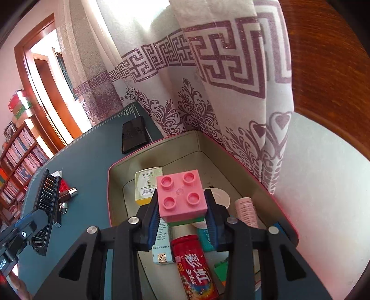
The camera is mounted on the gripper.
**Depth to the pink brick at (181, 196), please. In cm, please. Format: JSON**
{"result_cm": 9.7}

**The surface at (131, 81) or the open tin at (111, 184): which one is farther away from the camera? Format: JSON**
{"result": "surface at (131, 81)"}

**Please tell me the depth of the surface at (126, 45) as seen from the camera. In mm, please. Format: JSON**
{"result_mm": 133}

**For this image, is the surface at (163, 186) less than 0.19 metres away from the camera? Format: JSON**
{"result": true}

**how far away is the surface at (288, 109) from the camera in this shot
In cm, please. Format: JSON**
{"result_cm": 6.7}

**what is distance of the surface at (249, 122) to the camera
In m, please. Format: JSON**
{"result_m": 0.097}

